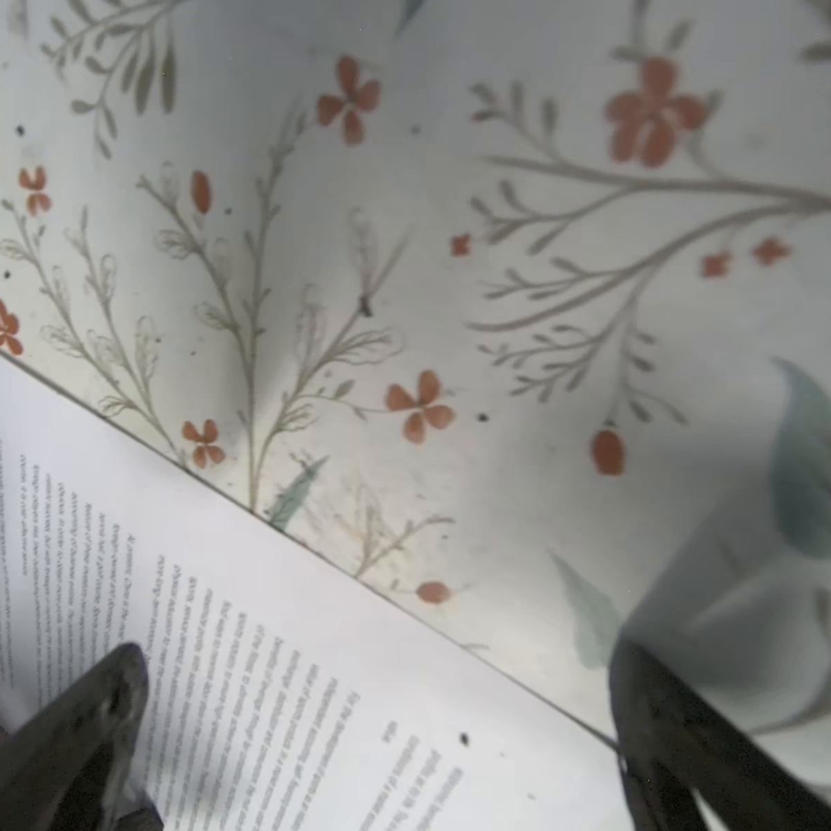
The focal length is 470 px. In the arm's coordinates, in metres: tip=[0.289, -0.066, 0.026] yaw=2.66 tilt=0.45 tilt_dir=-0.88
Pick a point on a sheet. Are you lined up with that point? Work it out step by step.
Sheet: pixel (323, 717)
Where the gripper would land: (409, 605)
Offset right in the picture: about -0.026 m
Offset up in the picture: about -0.047 m
Picture right, in the arm's axes = (cos(yaw), sin(yaw)) = (cos(2.66), sin(2.66)) = (-0.886, 0.463)
Picture up, in the arm's axes = (-sin(yaw), cos(yaw)) = (-0.463, -0.886)
Move = offset right * picture right + offset up * picture up = -0.026 * (-0.886, 0.463) + (-0.047) * (-0.463, -0.886) = (0.045, 0.030) m
New position = tip + move = (0.289, -0.066) + (0.045, 0.030) = (0.334, -0.036) m
Distance to move = sqrt(0.045^2 + 0.030^2) = 0.054 m
Lined up (within 0.02 m)? 0.054 >= 0.02, so no
